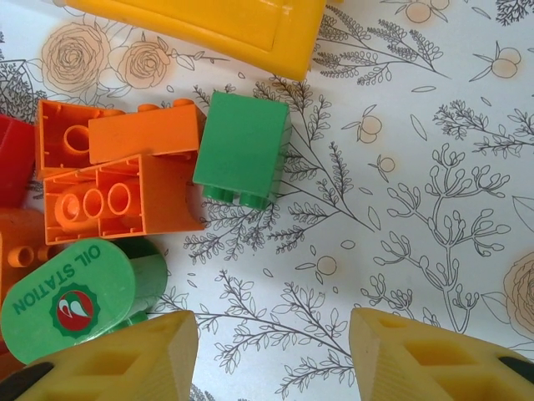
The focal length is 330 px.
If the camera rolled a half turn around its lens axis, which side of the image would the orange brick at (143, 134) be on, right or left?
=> right
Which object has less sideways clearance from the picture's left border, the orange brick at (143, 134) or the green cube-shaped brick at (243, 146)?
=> the orange brick
